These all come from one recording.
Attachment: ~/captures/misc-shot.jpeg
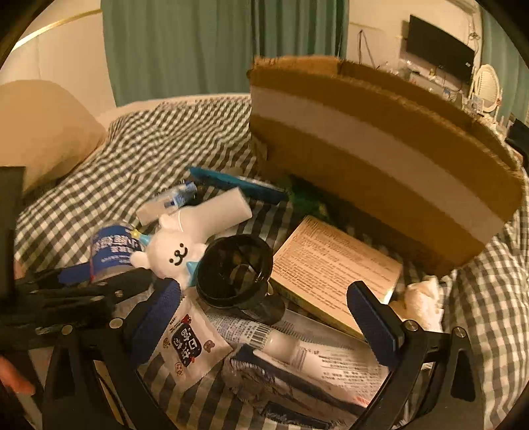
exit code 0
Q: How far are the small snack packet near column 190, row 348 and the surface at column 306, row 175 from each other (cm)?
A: 18
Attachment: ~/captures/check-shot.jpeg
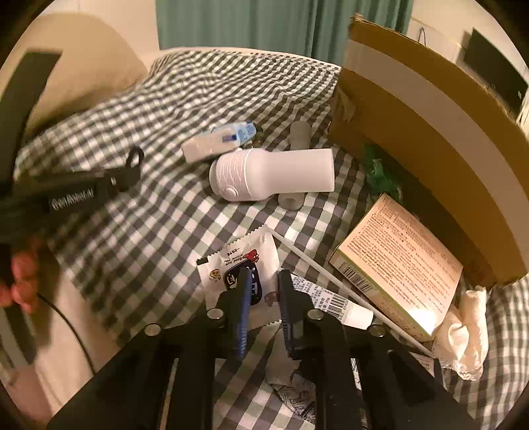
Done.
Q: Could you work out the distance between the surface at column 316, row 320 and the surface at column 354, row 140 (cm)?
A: 18
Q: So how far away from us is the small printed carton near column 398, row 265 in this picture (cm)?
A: 12
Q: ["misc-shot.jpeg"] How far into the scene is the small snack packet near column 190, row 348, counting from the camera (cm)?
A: 12
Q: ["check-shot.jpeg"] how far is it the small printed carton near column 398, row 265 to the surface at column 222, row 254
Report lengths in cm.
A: 12
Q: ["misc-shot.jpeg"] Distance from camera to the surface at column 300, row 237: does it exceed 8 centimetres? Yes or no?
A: yes
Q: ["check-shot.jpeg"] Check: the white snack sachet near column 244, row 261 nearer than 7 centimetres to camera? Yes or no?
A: no
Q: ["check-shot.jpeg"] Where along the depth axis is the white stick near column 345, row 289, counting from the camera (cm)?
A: 14
